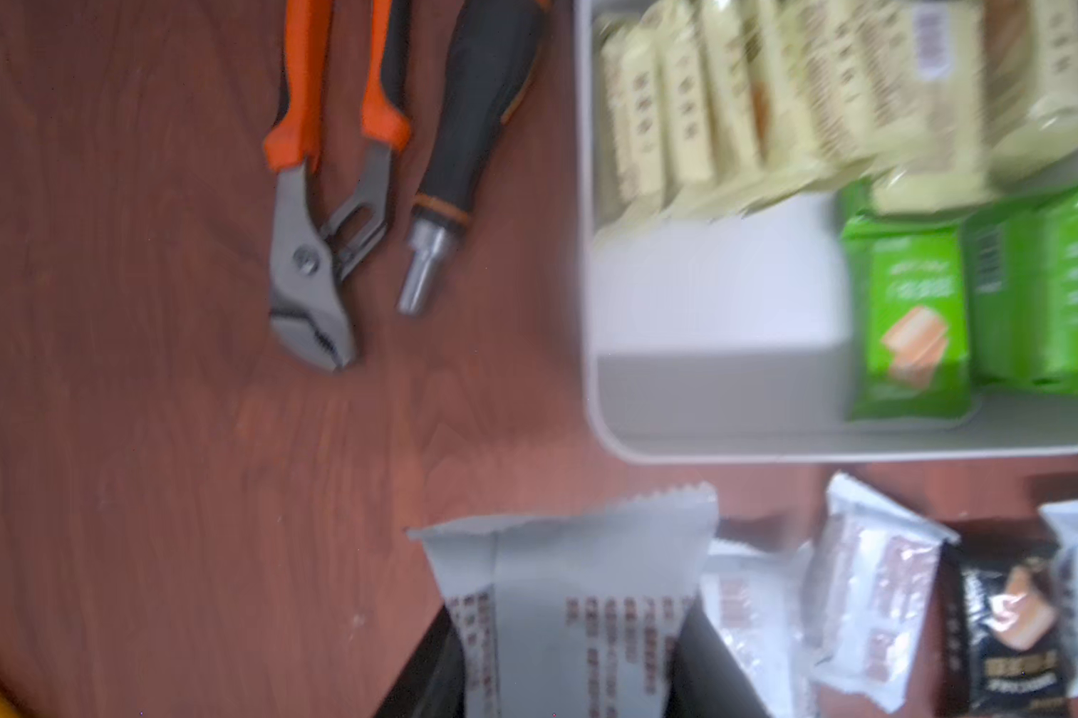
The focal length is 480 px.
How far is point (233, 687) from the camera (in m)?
0.224
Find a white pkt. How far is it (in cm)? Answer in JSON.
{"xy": [868, 585], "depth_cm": 21.2}
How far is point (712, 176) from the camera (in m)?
0.181
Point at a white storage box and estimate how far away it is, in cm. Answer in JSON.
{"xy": [717, 306], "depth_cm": 22.3}
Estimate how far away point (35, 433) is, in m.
0.226
